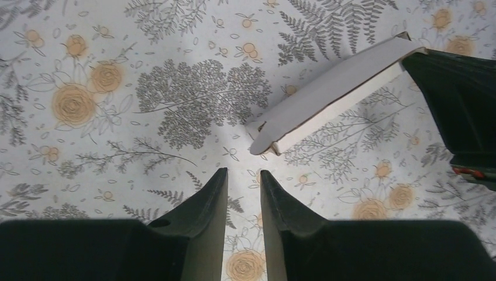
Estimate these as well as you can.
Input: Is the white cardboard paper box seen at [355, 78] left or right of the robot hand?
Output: Right.
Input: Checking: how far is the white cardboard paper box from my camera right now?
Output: About 170 mm.
